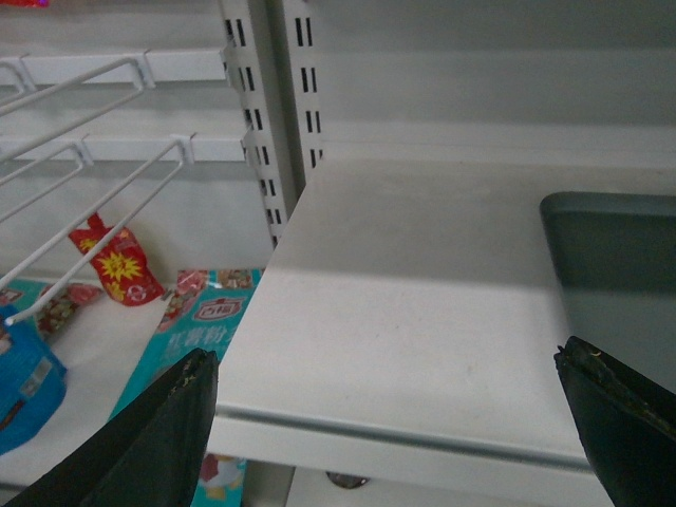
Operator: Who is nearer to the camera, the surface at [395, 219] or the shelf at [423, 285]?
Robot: The shelf at [423, 285]
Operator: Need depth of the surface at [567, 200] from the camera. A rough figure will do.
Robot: 16 in
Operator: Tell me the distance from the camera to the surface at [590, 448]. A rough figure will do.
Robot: 3 in
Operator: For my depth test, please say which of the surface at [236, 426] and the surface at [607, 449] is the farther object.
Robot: The surface at [236, 426]
